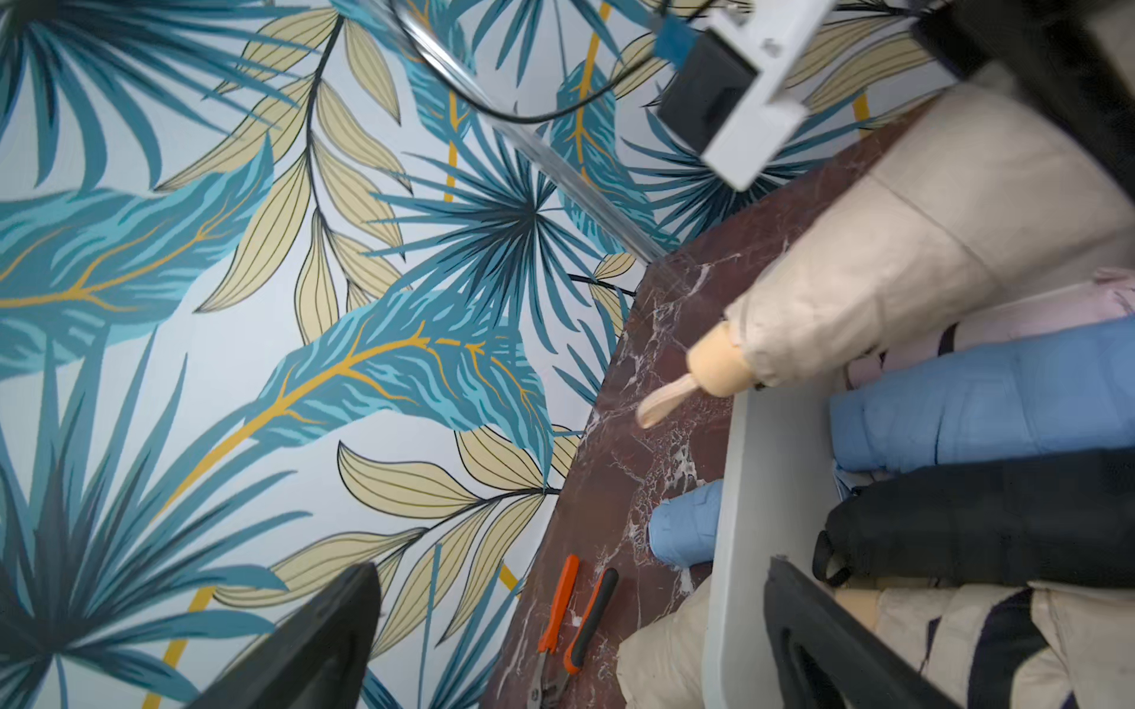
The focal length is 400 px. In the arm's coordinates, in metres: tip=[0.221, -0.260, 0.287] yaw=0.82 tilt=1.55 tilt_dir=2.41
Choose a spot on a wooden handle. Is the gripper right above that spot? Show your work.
Wooden handle: pixel (712, 368)
Spot straight below the gripper: below the picture
Offset right in the picture ≈ 0.043 m
Offset up in the picture ≈ 0.095 m
Picture right, in the arm's axes = (cos(yaw), sin(yaw)) = (cos(0.82), sin(0.82)) = (0.682, 0.731)
Picture up, in the arm's axes = (-sin(yaw), cos(yaw)) = (-0.731, 0.682)
Move = offset right × picture right + offset up × picture up = 0.043 × (0.682, 0.731) + 0.095 × (-0.731, 0.682) = (-0.040, 0.096) m
New position = tip + move = (0.221, -0.260) + (-0.040, 0.096) = (0.181, -0.164) m
Distance to move = √((-0.040)² + 0.096²) = 0.104 m
Lined up (within 0.02 m)? 0.104 ≥ 0.02, so no
